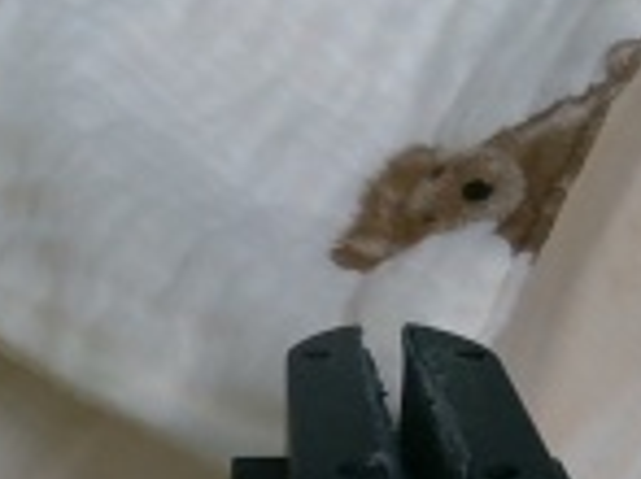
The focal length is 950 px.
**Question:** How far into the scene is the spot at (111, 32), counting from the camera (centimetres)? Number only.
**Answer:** 18.8

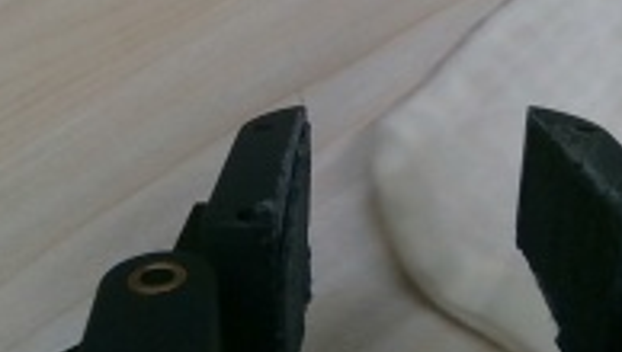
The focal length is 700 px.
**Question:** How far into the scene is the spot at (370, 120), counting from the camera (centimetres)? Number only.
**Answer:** 15.2

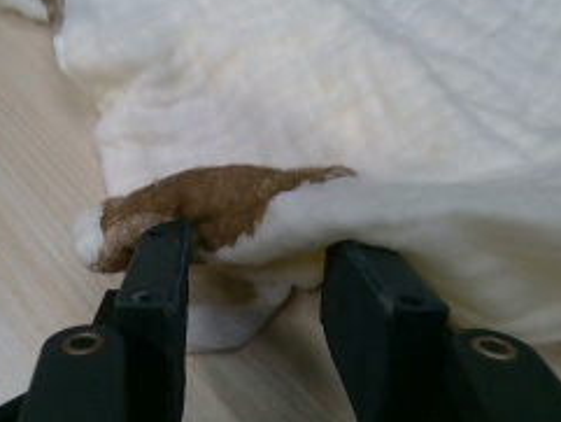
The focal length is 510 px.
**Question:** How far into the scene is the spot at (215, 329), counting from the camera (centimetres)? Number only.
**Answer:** 11.2

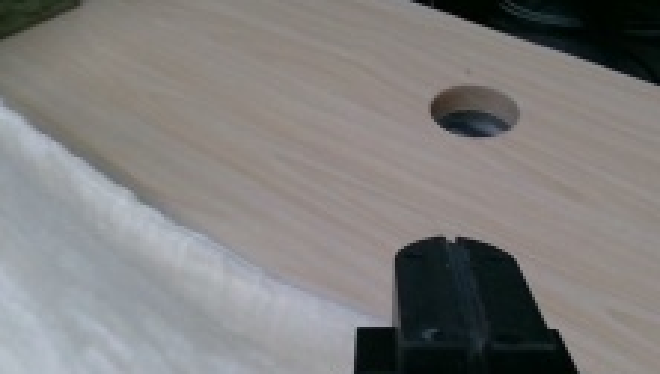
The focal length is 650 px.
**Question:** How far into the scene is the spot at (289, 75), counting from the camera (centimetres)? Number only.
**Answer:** 39.4

